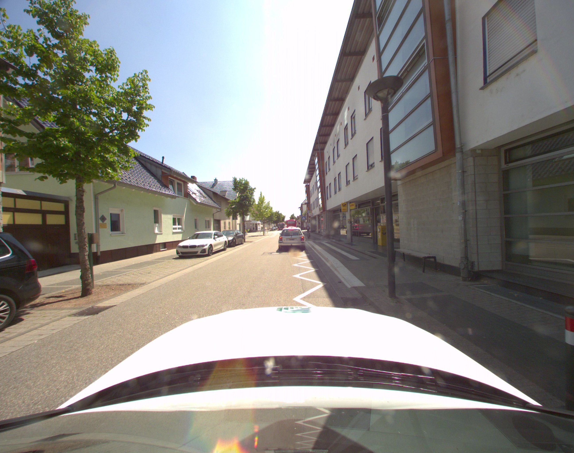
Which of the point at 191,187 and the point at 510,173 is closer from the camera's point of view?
the point at 510,173

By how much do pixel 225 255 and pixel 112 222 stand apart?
6.17m

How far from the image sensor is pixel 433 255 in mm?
6312

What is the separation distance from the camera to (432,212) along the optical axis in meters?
6.33

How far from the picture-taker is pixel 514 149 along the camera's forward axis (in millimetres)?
4888

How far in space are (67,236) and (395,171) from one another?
14.5m

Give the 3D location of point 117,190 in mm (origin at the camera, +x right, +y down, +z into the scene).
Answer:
(-9440, -1885, 11700)

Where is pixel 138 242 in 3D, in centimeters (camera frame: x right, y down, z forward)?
(-936, 102, 1319)

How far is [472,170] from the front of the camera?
502cm

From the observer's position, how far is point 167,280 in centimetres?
681

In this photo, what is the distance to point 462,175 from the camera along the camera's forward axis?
5176mm

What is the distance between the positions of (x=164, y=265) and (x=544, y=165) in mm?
12924

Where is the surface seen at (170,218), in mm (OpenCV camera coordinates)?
(-9500, -527, 16924)

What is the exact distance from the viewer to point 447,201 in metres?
5.74

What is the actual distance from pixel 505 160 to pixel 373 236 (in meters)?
10.1

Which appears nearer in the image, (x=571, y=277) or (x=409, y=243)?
(x=571, y=277)

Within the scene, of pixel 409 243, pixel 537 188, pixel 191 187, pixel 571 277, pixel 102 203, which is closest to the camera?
pixel 571 277

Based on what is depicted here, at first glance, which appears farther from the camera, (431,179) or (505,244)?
(431,179)

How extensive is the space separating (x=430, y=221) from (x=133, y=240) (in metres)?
15.0

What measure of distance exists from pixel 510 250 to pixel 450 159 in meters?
2.52

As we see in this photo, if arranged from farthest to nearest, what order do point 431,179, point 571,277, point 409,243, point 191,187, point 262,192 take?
point 262,192 → point 191,187 → point 409,243 → point 431,179 → point 571,277

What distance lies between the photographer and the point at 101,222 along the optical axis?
418 inches

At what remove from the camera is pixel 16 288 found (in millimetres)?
3789
